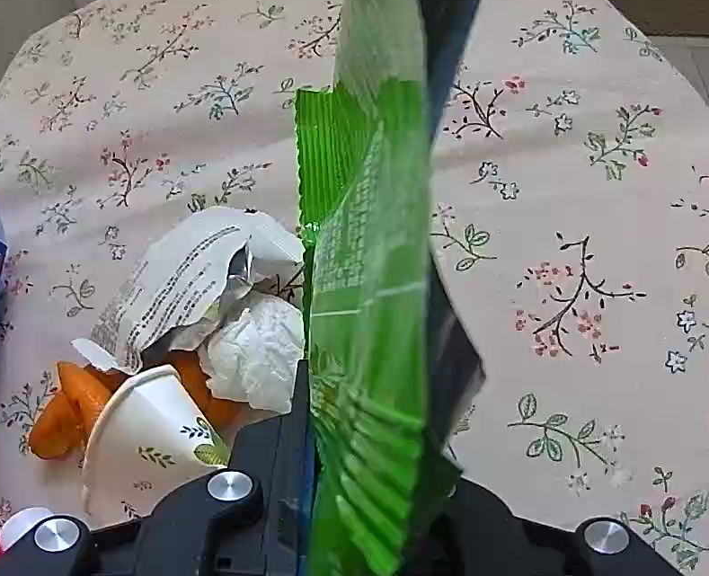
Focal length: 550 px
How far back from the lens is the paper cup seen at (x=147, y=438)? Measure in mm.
170
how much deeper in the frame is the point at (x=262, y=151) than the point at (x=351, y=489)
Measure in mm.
217
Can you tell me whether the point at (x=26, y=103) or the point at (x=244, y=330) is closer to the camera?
point at (x=244, y=330)
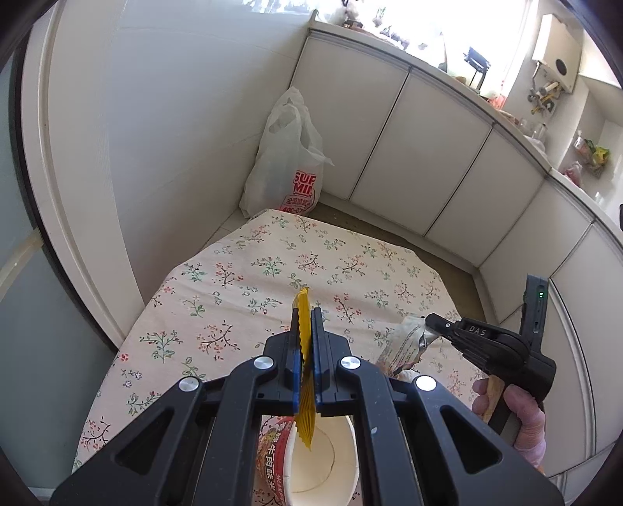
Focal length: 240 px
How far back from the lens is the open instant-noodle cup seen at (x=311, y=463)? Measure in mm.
171
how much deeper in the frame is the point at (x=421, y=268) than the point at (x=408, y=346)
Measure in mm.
289
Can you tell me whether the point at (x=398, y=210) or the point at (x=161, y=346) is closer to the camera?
point at (x=161, y=346)
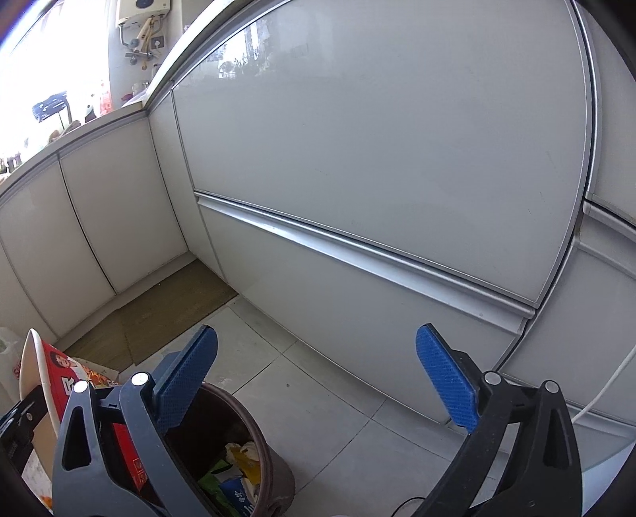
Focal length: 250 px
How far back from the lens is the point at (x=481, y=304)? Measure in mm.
196
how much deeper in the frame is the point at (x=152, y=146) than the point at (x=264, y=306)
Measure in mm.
103
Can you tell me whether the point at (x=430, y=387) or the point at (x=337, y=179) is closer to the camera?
point at (x=337, y=179)
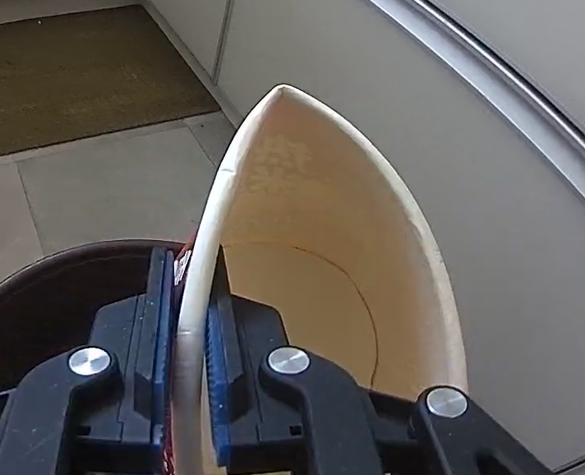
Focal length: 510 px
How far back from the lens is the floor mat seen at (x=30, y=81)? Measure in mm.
785
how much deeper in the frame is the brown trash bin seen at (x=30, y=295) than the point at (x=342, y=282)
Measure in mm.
111
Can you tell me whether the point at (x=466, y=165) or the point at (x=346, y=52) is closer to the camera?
point at (x=466, y=165)
